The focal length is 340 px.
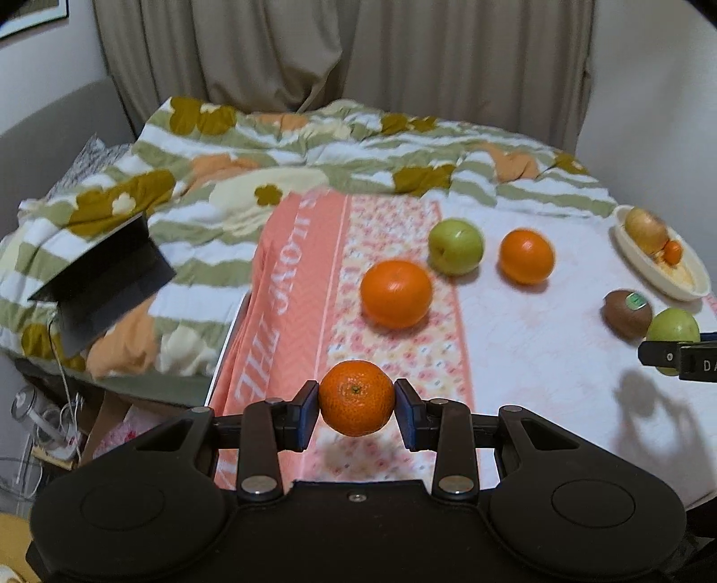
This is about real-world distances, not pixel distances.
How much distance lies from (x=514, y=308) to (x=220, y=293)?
1.547 ft

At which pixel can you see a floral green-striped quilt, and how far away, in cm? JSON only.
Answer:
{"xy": [223, 148], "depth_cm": 83.8}

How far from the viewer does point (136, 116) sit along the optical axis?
1104 mm

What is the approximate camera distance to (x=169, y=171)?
76.3 cm

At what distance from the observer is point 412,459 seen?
20.1 centimetres

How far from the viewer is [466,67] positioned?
1.069 m

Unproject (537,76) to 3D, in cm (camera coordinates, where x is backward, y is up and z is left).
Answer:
(-105.3, 105.4, -80.2)

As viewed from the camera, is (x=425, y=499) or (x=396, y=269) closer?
(x=425, y=499)

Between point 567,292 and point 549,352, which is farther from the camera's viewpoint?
point 567,292

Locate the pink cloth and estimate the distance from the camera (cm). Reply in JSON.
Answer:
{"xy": [286, 287], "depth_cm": 29.6}

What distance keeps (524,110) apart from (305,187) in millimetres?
1210

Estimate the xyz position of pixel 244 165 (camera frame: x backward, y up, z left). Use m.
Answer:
(-0.804, 0.397, 0.307)

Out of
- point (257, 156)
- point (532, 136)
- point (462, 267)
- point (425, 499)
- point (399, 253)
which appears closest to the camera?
point (425, 499)

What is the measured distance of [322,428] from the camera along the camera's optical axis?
214 millimetres

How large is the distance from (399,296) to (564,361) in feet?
0.518

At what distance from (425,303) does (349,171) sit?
0.661 m

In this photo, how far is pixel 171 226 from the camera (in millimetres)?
677

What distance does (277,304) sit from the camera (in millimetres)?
280

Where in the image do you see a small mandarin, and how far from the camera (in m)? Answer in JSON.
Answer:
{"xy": [356, 397], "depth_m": 0.128}

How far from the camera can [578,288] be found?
30.7 cm
